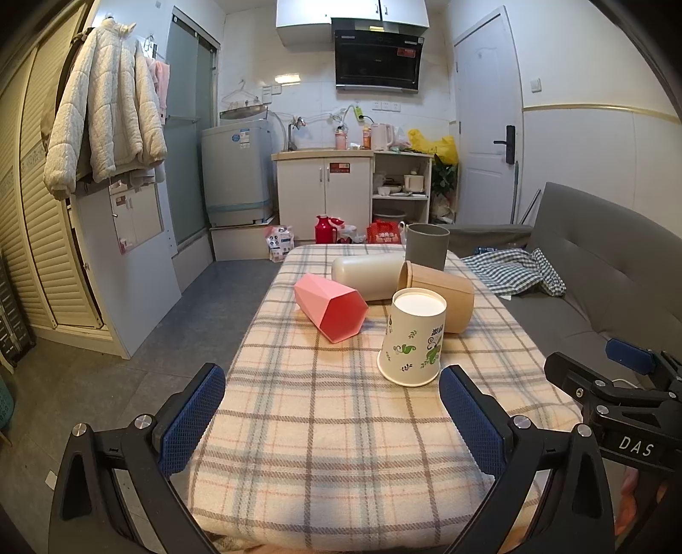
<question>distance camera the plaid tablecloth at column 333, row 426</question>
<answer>Roughly 21.1 cm</answer>
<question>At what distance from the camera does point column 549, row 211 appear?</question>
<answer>Roughly 84.7 cm</answer>
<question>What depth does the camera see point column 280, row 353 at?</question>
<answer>Roughly 29.8 cm</answer>
